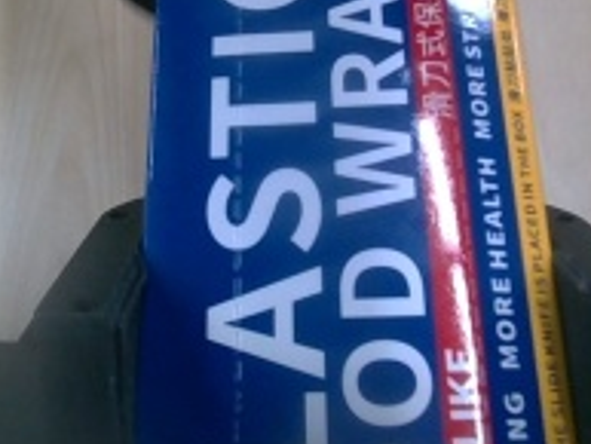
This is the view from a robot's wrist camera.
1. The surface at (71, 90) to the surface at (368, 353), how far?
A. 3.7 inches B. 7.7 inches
B
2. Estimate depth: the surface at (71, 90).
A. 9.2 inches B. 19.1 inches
A
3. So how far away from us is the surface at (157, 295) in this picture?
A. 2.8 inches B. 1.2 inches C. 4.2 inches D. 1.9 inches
A
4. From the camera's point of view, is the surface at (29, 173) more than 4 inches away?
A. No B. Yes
B
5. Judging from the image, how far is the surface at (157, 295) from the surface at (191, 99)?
0.9 inches.
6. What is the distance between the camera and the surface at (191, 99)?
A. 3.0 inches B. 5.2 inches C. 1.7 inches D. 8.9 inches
A
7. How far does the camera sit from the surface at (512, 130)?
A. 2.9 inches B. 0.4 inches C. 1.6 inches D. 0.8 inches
A
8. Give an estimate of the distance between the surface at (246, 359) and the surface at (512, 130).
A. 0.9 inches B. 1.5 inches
B
